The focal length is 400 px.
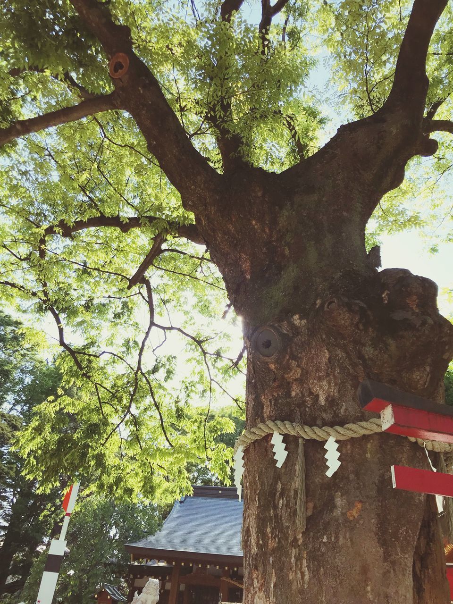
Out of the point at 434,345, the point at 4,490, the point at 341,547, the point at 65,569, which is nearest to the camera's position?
the point at 341,547

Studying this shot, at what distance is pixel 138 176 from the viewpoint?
5160 mm

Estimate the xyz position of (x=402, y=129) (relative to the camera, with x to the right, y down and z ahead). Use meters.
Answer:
(1.20, -1.17, 2.71)

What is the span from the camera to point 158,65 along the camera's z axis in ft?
13.0

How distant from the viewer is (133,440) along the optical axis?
5.75m

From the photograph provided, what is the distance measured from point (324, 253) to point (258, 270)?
1.29 feet

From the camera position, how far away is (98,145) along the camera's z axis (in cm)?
514

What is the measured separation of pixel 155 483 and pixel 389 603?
486 centimetres

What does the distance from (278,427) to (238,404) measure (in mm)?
3930

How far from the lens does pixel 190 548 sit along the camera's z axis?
10055 mm

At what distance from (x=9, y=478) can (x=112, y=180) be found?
1590cm

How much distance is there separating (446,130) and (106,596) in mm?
12544

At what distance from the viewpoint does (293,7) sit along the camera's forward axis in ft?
17.5

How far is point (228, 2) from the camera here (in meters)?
4.43

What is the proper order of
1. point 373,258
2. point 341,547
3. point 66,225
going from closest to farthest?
point 341,547
point 373,258
point 66,225

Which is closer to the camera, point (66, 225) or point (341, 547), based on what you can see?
point (341, 547)

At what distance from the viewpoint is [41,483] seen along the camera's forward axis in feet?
17.2

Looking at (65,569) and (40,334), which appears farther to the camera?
(65,569)

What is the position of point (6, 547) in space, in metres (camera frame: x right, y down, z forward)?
(-8.42, 9.41, 15.31)

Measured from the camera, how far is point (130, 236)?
6152 mm

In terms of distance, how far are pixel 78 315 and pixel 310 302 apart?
15.3 feet

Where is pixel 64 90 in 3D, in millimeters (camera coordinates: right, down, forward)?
(-1598, -2086, 3938)

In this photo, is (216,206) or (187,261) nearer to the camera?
(216,206)
